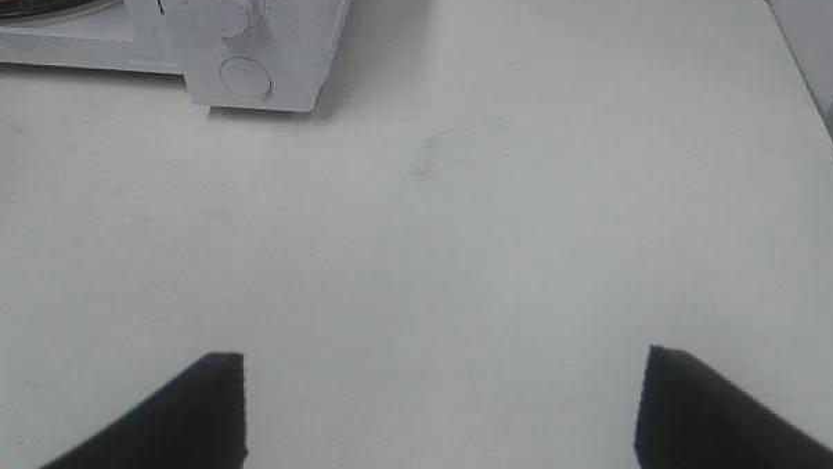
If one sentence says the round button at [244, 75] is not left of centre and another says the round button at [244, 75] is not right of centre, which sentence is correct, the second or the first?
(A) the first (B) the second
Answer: B
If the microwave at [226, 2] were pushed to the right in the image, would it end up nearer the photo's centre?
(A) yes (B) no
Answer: A
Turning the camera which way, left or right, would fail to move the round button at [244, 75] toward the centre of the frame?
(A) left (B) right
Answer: B
